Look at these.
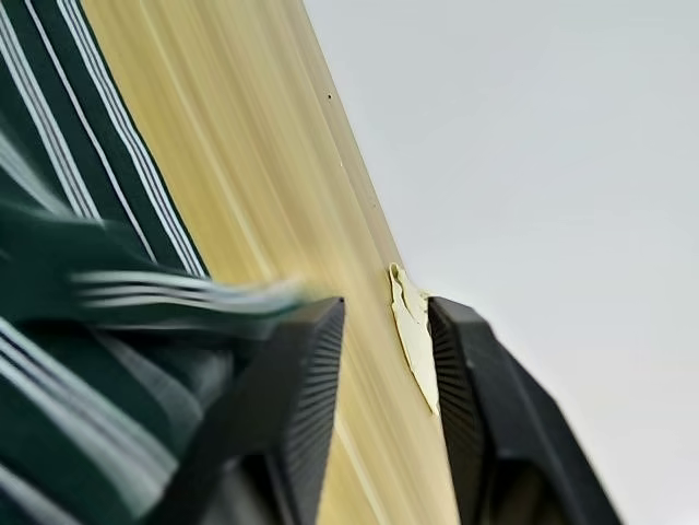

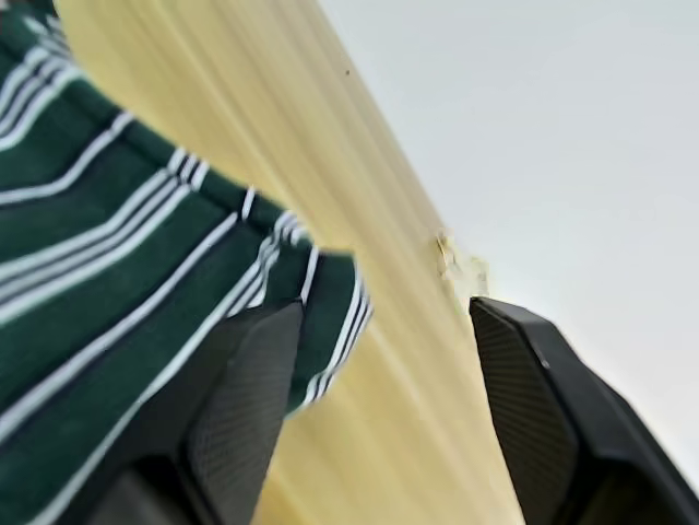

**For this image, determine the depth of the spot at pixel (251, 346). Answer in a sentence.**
The spot at pixel (251, 346) lies at roughly 0.069 m from the camera.

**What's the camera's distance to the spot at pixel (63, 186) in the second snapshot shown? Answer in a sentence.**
The camera sees the spot at pixel (63, 186) in the second snapshot shown at a depth of 0.144 m.

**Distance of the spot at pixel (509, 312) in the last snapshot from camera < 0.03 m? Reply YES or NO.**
NO

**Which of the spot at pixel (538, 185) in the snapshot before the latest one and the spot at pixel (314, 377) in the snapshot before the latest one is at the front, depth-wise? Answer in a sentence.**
Of the spot at pixel (538, 185) in the snapshot before the latest one and the spot at pixel (314, 377) in the snapshot before the latest one, the camera is closer to the spot at pixel (314, 377) in the snapshot before the latest one.

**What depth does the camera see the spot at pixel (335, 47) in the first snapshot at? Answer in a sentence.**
Looking through the camera, the spot at pixel (335, 47) in the first snapshot is about 0.486 m away.

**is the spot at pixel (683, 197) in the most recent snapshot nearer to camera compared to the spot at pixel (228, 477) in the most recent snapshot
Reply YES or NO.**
NO

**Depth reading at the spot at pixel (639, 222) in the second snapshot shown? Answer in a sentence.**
The distance between the lens and the spot at pixel (639, 222) in the second snapshot shown is 0.463 m.

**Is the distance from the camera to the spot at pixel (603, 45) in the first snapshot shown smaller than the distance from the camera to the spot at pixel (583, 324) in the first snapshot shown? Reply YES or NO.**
YES

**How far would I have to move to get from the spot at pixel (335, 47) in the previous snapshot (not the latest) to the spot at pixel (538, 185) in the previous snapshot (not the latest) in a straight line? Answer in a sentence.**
The spot at pixel (335, 47) in the previous snapshot (not the latest) and the spot at pixel (538, 185) in the previous snapshot (not the latest) sit about 0.357 m from each other.

